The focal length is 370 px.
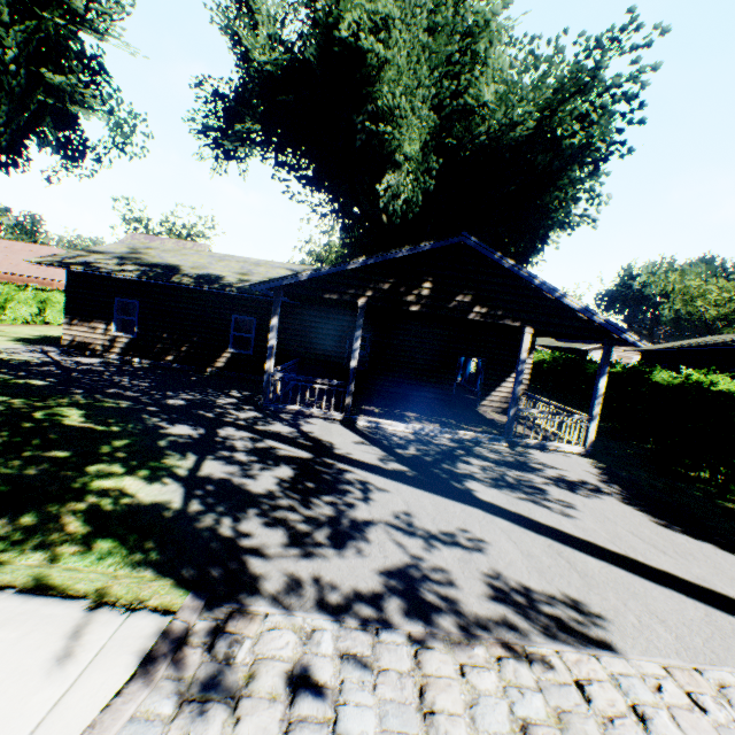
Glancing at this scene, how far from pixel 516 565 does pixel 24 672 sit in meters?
5.04

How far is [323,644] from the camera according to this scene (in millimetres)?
3273

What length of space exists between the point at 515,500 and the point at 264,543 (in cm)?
487

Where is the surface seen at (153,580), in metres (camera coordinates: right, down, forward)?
(-2.15, 2.14, 3.69)

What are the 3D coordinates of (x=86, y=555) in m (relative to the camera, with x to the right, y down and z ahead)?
(-3.04, 2.03, 3.97)

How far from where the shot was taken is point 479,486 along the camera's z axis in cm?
758

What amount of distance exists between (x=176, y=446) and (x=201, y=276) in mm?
10432

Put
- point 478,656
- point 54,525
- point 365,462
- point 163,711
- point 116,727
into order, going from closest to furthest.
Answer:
point 116,727, point 163,711, point 478,656, point 54,525, point 365,462

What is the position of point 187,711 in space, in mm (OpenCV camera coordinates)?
(-1239, 2371, 2533)

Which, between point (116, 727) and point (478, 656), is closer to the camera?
point (116, 727)

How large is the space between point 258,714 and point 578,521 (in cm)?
605

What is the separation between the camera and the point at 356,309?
1495 centimetres

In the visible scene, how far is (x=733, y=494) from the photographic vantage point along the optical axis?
8625 mm

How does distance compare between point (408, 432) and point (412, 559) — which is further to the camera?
point (408, 432)

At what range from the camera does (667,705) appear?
3.16 meters

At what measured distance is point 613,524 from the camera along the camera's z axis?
670 cm

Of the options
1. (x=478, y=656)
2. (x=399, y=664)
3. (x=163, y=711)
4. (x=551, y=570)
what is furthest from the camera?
(x=551, y=570)

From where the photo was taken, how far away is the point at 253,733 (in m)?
2.46

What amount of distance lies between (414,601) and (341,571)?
88 centimetres

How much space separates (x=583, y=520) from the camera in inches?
262

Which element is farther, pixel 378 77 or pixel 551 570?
pixel 378 77

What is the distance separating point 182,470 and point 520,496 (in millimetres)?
6396

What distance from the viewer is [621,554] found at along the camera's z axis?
5.67 meters
